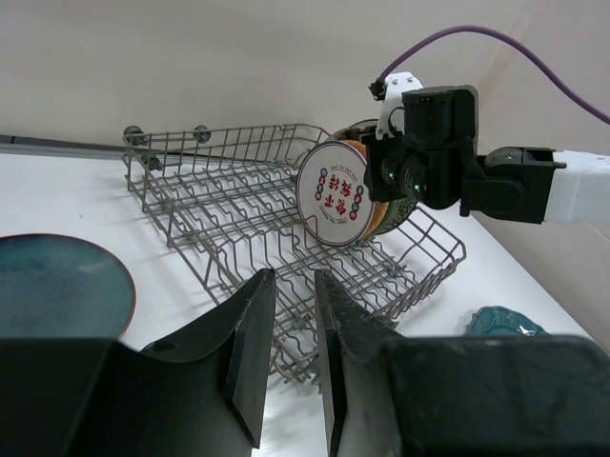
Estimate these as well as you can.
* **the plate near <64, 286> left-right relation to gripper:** Left.
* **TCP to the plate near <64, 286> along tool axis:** 14.6 centimeters.
